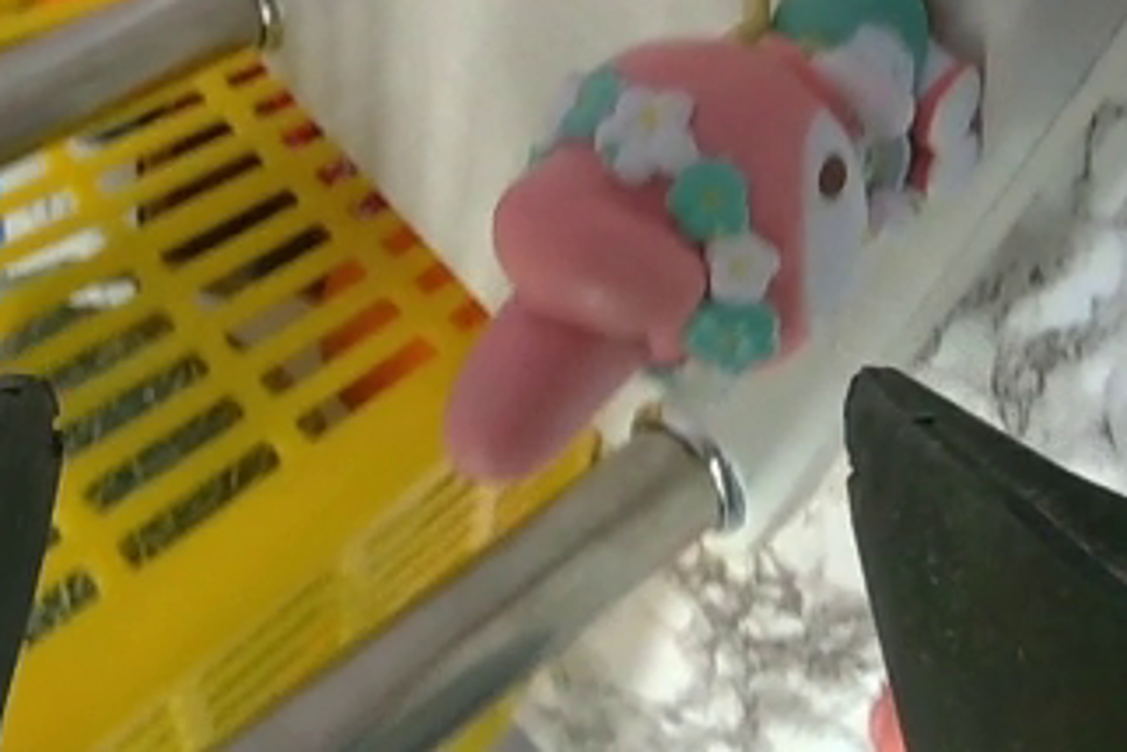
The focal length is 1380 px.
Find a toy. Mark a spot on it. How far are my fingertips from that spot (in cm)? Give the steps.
Where the fingertips would meet: pixel (446, 409), depth ≈ 14.9 cm
Toy: pixel (715, 176), depth ≈ 15.0 cm
Forward = object depth − fingertip depth = 15.0 − 14.9 = 0.1 cm
Right of the fingertips ≈ 2.9 cm
Down from the fingertips ≈ -2.5 cm
Straight-line distance = √(forward² + right² + down²) = √(0.1² + 2.9² + (-2.5)²) = 3.8 cm
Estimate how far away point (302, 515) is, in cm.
31.1
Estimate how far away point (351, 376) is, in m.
0.34
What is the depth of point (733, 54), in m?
0.16
